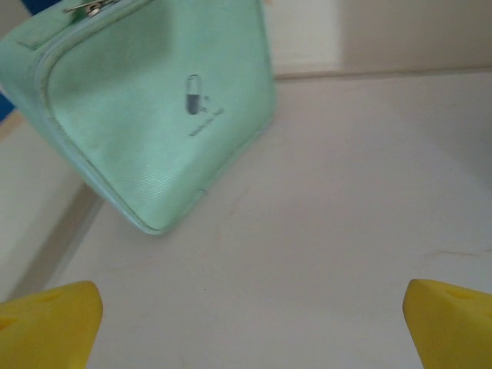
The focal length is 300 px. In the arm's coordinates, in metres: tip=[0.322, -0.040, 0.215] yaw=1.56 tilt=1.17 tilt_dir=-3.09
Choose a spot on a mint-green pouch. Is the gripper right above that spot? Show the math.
Mint-green pouch: pixel (154, 100)
Spot straight below the gripper: below the picture
Offset right in the picture ≈ -0.092 m
Offset up in the picture ≈ 0.197 m
Picture right, in the arm's axes = (cos(yaw), sin(yaw)) = (cos(1.56), sin(1.56)) = (0.011, 1.000)
Picture up, in the arm's axes = (-sin(yaw), cos(yaw)) = (-1.000, 0.011)
Move = offset right · picture right + offset up · picture up = -0.092 · (0.011, 1.000) + 0.197 · (-1.000, 0.011) = (-0.198, -0.090) m
Target = tip + move = (0.322, -0.040) + (-0.198, -0.090) = (0.124, -0.130) m
Length of the move = √((-0.198)² + (-0.090)²) = 0.217 m
Lined up (within 0.02 m)? 0.217 ≥ 0.02, so no
